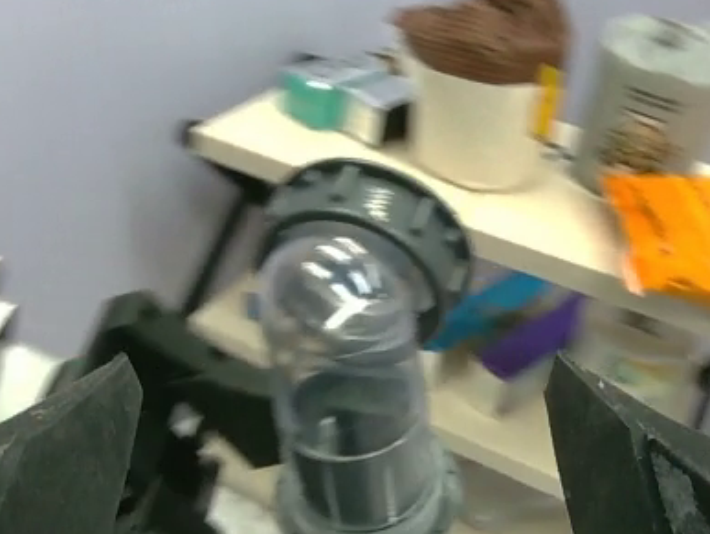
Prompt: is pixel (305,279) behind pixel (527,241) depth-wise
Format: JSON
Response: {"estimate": false}

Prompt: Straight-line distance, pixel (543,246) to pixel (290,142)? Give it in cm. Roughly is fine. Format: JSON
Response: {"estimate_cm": 22}

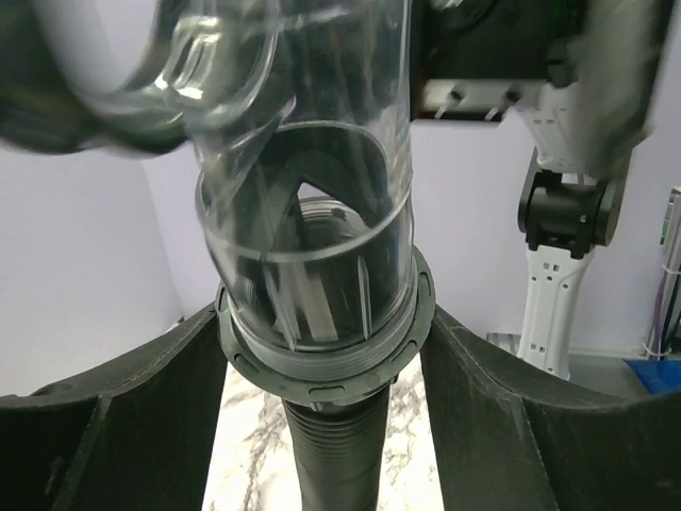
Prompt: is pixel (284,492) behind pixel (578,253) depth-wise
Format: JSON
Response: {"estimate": true}

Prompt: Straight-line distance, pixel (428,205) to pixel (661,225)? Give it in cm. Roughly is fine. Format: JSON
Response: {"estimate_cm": 40}

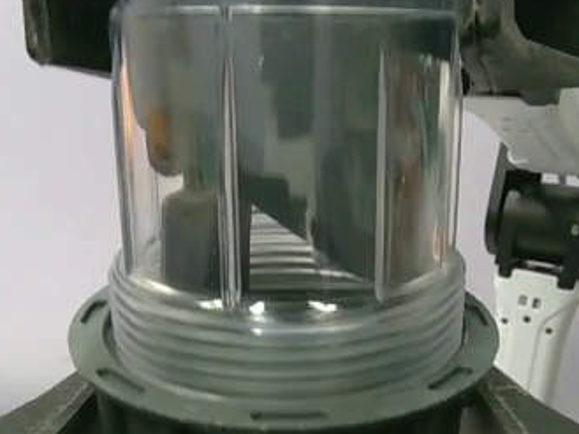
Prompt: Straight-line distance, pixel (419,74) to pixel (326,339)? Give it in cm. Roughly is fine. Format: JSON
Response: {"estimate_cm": 3}

